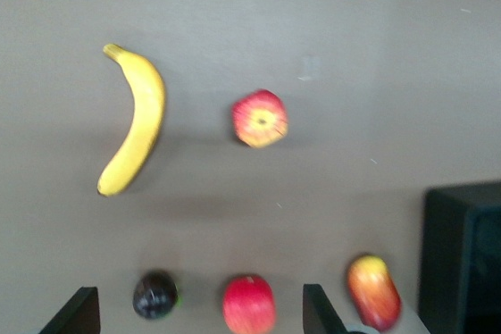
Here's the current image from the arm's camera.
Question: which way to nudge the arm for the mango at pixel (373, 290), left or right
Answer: Right

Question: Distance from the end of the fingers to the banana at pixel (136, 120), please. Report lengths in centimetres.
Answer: 29.7cm

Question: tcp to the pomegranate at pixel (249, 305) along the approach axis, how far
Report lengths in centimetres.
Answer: 28.0cm

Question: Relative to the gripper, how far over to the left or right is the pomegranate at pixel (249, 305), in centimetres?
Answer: Right 4.2cm

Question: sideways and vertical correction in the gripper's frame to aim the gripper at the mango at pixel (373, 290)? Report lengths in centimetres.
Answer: Right 21.6cm; down 14.2cm

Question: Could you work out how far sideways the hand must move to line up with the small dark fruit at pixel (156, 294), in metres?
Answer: Left 0.081m

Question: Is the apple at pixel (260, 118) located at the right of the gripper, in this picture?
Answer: Yes

